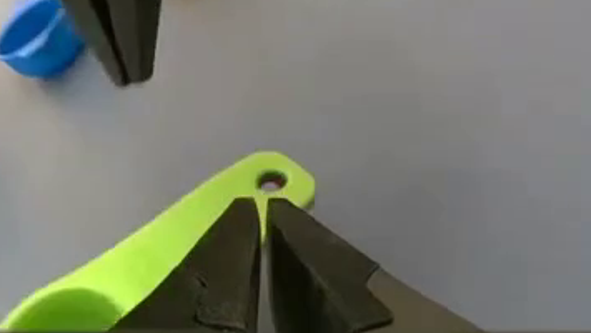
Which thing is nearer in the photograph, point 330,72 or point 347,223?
point 347,223

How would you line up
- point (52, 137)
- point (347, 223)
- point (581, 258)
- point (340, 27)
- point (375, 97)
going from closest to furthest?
point (581, 258) → point (347, 223) → point (375, 97) → point (340, 27) → point (52, 137)

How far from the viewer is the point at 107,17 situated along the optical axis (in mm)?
168

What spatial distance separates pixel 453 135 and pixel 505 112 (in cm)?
2.1

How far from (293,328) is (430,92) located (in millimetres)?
178

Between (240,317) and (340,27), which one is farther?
(340,27)

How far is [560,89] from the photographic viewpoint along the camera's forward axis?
225 mm

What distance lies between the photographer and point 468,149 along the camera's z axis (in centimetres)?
22.5

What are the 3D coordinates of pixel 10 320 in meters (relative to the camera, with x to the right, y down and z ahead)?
(-0.097, 0.053, 0.175)

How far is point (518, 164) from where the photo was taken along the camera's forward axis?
215 mm

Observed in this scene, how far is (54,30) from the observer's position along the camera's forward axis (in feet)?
1.038

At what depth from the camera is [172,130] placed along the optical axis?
0.925 ft

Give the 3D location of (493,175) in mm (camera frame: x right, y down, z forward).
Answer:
(73, 3, 217)

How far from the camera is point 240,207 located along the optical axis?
0.100m

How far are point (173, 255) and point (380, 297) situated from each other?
111mm

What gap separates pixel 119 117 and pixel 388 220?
0.167m

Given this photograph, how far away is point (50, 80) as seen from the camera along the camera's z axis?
0.341 metres

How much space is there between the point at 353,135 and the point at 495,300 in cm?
8.7

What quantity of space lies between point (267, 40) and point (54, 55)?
14.3 cm

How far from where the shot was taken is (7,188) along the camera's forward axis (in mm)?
304

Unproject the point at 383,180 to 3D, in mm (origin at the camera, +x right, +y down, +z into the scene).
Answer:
(35, 5, 230)

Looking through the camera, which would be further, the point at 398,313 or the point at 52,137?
the point at 52,137

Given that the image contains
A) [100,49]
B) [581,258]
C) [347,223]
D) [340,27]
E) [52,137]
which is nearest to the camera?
[100,49]
